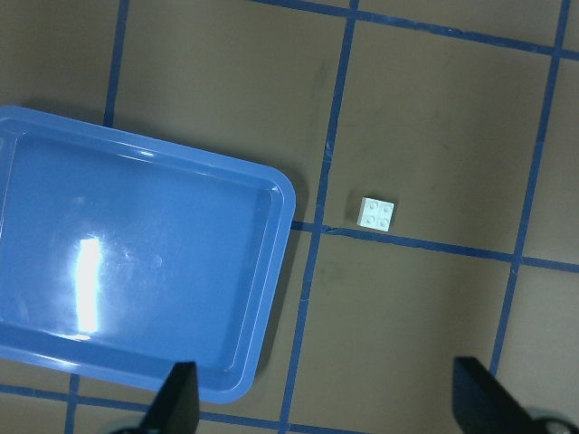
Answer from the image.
Relative to the gripper, how far over to the left or right is the tray at (143, 243) (centimeters)?

17.9 cm left.

How much farther forward along the gripper's axis is the tray at (143, 243) than the fingertips (centimeters)?

31.4 cm.

